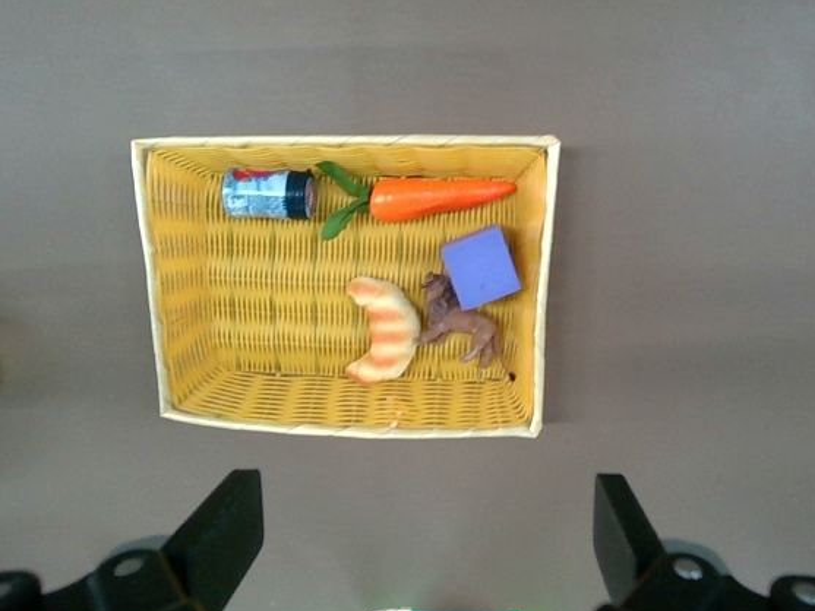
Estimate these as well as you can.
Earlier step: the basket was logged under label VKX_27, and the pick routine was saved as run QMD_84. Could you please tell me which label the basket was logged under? It was logged under VKX_27.
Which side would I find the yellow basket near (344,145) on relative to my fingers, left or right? left
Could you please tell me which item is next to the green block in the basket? The block is actually blue-purple; the toy lion is beside it.
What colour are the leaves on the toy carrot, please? They are green.
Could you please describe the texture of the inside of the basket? It has a woven, wicker-like texture.
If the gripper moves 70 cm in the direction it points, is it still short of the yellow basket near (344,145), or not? no
